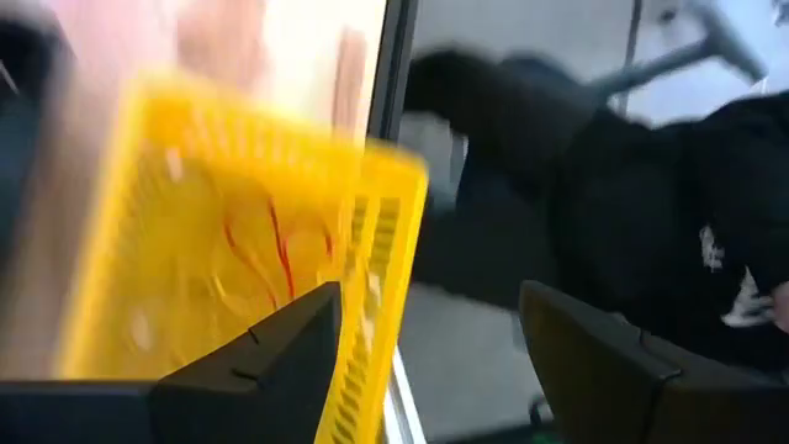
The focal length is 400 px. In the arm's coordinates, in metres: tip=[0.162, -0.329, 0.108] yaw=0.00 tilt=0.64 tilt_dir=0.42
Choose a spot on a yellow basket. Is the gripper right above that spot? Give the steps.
Yellow basket: at (253, 210)
Going straight down, the gripper lands at: (296, 246)
Offset right in the image ≈ -0.020 m
Offset up in the image ≈ 0.019 m
Image right, in the arm's axes = (cos(yaw), sin(yaw)) = (cos(0.00), sin(0.00)) = (1.000, 0.000)
Image up, in the arm's axes = (-sin(yaw), cos(yaw)) = (0.000, 1.000)
Move = offset right × image right + offset up × image up = -0.020 × (1.000, 0.000) + 0.019 × (0.000, 1.000) = (-0.020, 0.019) m
Target = tip + move = (0.162, -0.329) + (-0.020, 0.019) = (0.142, -0.310) m
Distance to move = √((-0.020)² + 0.019²) = 0.028 m
Lined up (within 0.02 m)? 0.028 ≥ 0.02, so no
